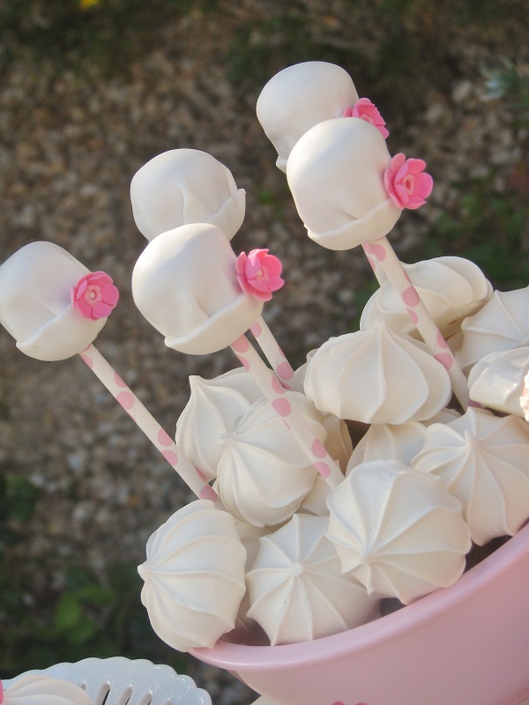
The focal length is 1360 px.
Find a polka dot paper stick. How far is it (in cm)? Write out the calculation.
Pixel: (419, 313)
Endpoints: (375, 241), (466, 406)
Size in the image = sqrt((466 - 375)^2 + (406 - 241)^2) = 188 px
Physical size: about 6.6 cm
Depth = focal length * physical size / size in the image = 1360 * 6.6 / 188 = 47.7 cm
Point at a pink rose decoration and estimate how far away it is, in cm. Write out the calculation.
Pixel: (407, 181)
Endpoints: (395, 154), (418, 207)
Size in the image = sqrt((418 - 395)^2 + (207 - 154)^2) = 58 px
Physical size: about 1.9 cm
Depth = focal length * physical size / size in the image = 1360 * 1.9 / 58 = 44.6 cm
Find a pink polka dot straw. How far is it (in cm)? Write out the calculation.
Pixel: (148, 423)
Endpoints: (85, 349), (213, 500)
Size in the image = sqrt((213 - 85)^2 + (500 - 349)^2) = 198 px
Physical size: about 7.5 cm
Depth = focal length * physical size / size in the image = 1360 * 7.5 / 198 = 51.5 cm
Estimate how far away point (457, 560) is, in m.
0.430
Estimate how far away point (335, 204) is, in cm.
43.4
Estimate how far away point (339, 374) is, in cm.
48.1
